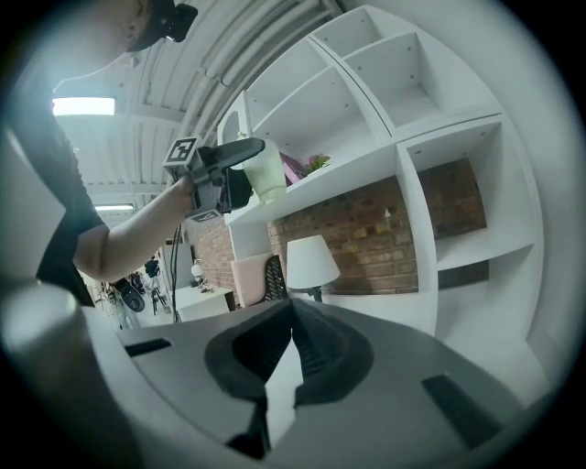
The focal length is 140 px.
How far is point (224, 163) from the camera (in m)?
0.198
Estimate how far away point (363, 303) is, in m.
0.479
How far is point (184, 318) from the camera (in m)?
0.967
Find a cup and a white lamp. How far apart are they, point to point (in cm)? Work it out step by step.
Cup: pixel (265, 173), depth ≈ 23.2 cm
White lamp: pixel (312, 261), depth ≈ 45.8 cm
Gap in the image plane ≈ 23.1 cm
Depth gap = 45.8 - 23.2 = 22.6 cm
Straight-line distance = √(gap in the image plane² + depth gap²) = √(23.1² + 22.6²) = 32.3 cm
